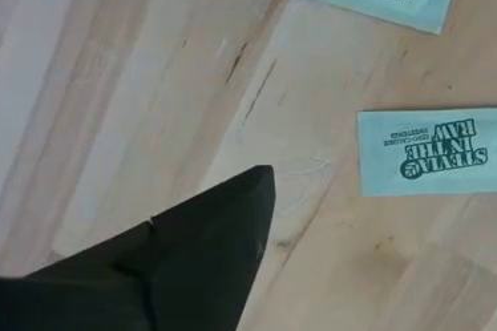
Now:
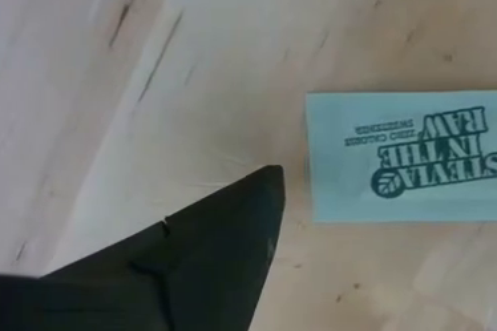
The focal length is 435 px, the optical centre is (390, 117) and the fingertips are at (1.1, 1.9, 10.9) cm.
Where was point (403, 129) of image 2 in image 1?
[421, 134]
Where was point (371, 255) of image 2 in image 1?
[400, 217]
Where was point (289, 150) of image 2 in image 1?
[345, 149]
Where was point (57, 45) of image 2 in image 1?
[191, 83]
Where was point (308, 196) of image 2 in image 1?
[359, 178]
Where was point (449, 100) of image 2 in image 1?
[451, 115]
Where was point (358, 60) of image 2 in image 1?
[392, 90]
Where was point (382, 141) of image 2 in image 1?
[407, 142]
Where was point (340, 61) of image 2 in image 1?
[381, 91]
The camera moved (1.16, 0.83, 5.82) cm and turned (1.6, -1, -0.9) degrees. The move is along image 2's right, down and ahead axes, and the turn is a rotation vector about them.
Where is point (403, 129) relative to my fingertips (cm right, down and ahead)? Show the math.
In image 1: (421, 134)
Lens distortion: small
Without the rotation = (421, 134) rotated by (-1.6, 1, 0.9) degrees = (428, 147)
Disparity in x = 428 - 403 = 25 px
Pixels from centre = 428 - 390 = 38 px
Depth = (focal length * move right - pixels from centre * move ahead) / disparity = (435 * 1.16 - 38 * 5.82) / 25 = (504.6 - 221.16) / 25 = 283.44 / 25 = 11.3 cm
Right of the camera = (x - centre x) * depth / focal length = (403 - 390) * 11.3 / 435 = 0.3 cm
Down from the camera = (y - centre y) * depth / focal length = (129 - 117) * 11.3 / 435 = 0.3 cm
Offset = (right, down, depth) - fingertips = (0.3, 0.3, 11.3) - (1.1, 1.9, 10.9) = (-0.8, -1.6, 0.4) cm
Would the fingertips close on that exact spot? maybe
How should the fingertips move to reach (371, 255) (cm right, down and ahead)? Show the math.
In image 1: (400, 217)
Lens distortion: small
Without the rotation = (400, 217) rotated by (-1.6, 1, 0.9) degrees = (406, 230)
Disparity in x = 406 - 371 = 35 px
Pixels from centre = 406 - 390 = 16 px
Depth = (focal length * move right - pixels from centre * move ahead) / disparity = (435 * 1.16 - 16 * 5.82) / 35 = (504.6 - 93.12) / 35 = 411.48 / 35 = 11.8 cm
Right of the camera = (x - centre x) * depth / focal length = (371 - 390) * 11.8 / 435 = -0.5 cm
Down from the camera = (y - centre y) * depth / focal length = (255 - 117) * 11.8 / 435 = 3.7 cm
Offset = (right, down, depth) - fingertips = (-0.5, 3.7, 11.8) - (1.1, 1.9, 10.9) = (-1.6, 1.8, 0.9) cm
Would the fingertips close on that exact spot? no
